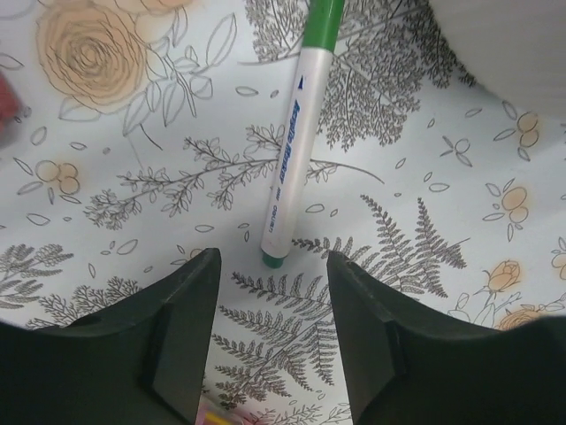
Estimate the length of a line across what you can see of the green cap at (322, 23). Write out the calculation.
Real size ≈ 1.2 cm
Endpoints: (307, 20), (338, 26)
Size in the image = √((338 − 307)² + (26 − 20)²) = 32 px
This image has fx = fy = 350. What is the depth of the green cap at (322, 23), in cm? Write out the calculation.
Distance = focal length × real size ÷ size in the image = 350 × 1.2 ÷ 32 = 13.1 cm
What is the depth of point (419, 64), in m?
0.143
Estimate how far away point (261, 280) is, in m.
0.170
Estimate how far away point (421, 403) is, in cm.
6.0
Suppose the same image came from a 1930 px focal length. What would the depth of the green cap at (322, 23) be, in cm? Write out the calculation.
Distance = focal length × real size ÷ size in the image = 1930 × 1.2 ÷ 32 = 72.4 cm
